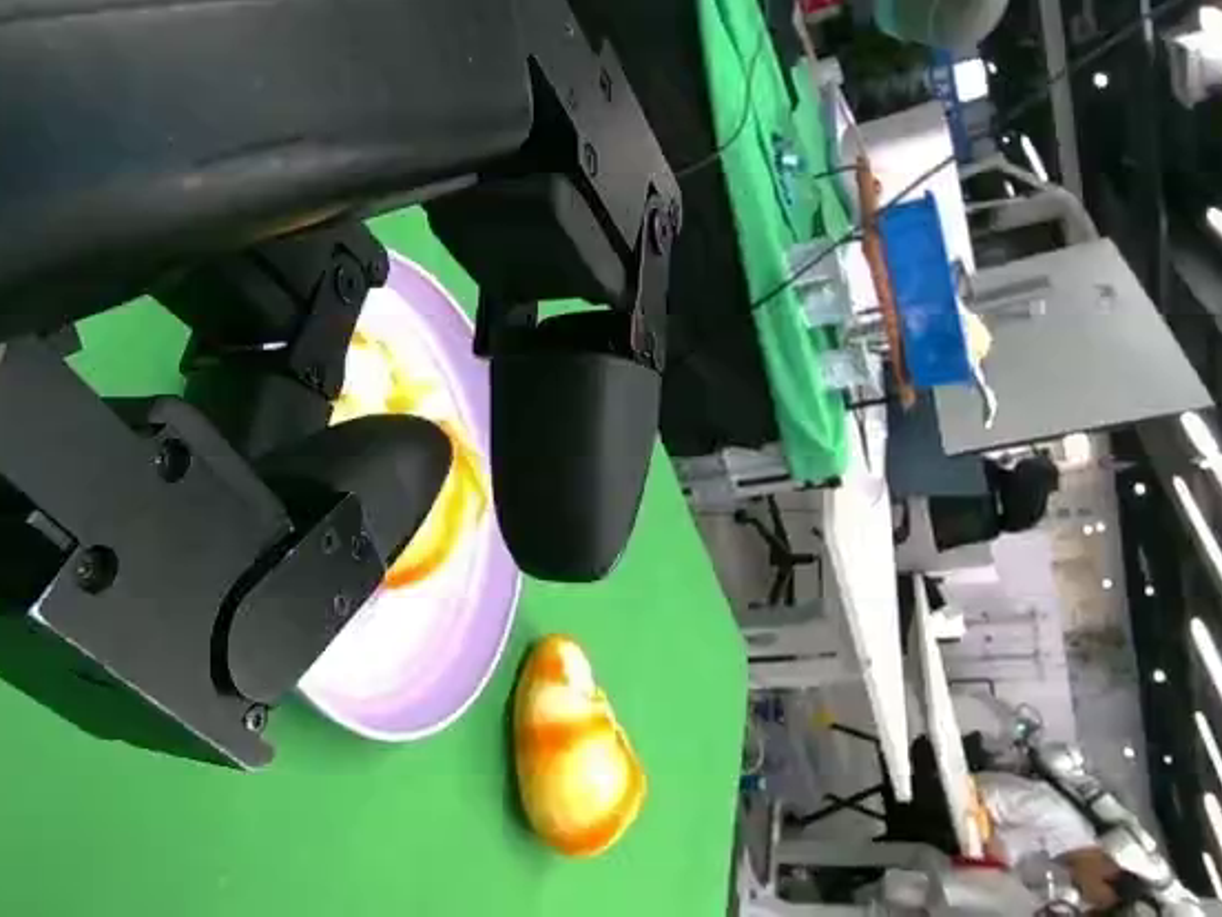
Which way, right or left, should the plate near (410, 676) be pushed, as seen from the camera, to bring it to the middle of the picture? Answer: Right.
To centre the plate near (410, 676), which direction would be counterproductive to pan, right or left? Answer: Right.
